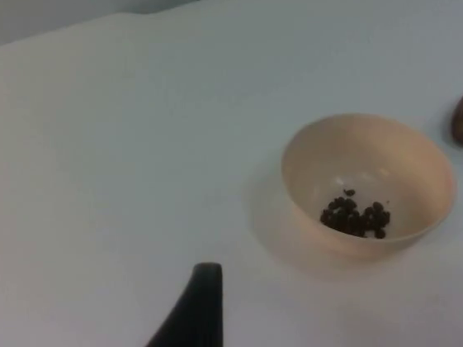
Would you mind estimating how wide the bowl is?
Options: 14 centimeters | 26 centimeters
14 centimeters
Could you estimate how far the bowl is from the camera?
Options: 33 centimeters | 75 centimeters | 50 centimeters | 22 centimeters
50 centimeters
